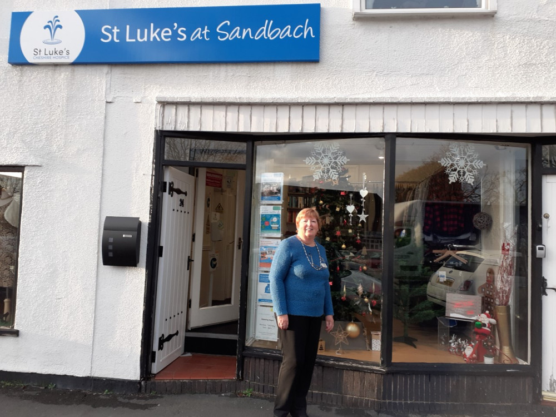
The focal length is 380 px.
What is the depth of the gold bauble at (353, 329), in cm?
406.6
